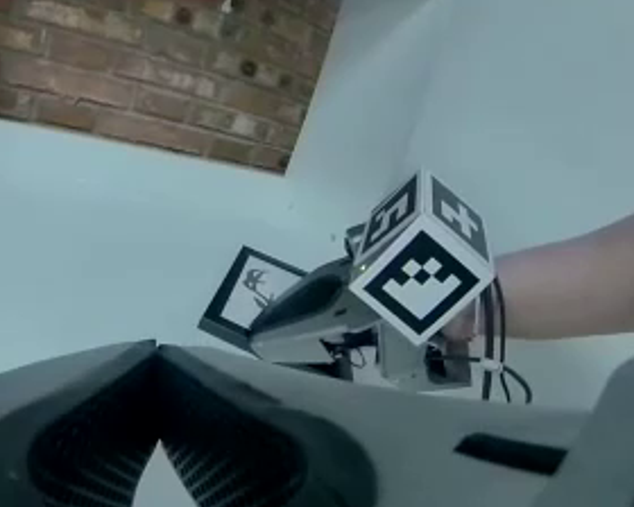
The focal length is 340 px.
What's the camera depth reading for pixel [424, 367]?
(A) 14.9 cm (B) 45.3 cm (C) 26.0 cm (D) 8.5 cm
C
Depth of pixel [213, 16] from the viewer?
(A) 24.4 cm (B) 53.4 cm (C) 256.7 cm (D) 117.1 cm
B
Which is at a greater distance from the camera, pixel [261, 243] or pixel [139, 209]?
(A) pixel [139, 209] (B) pixel [261, 243]
B
